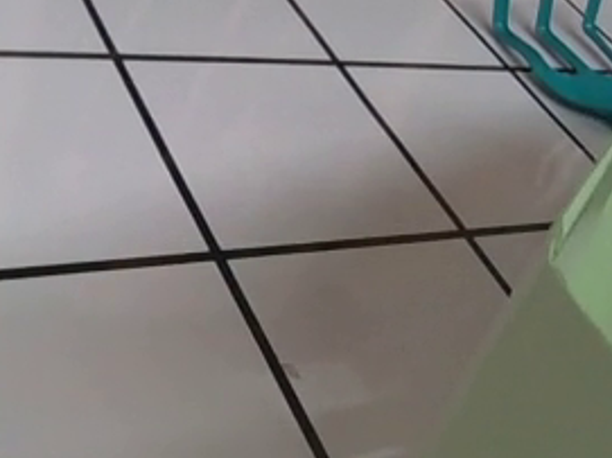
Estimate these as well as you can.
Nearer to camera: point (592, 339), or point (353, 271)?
point (592, 339)

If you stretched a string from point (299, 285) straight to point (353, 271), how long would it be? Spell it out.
two centimetres

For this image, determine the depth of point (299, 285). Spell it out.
twenty-seven centimetres

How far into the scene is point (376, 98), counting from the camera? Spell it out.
thirty-seven centimetres

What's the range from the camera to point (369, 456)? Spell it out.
twenty-three centimetres

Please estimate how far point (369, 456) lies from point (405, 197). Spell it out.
twelve centimetres

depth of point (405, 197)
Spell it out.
thirty-two centimetres

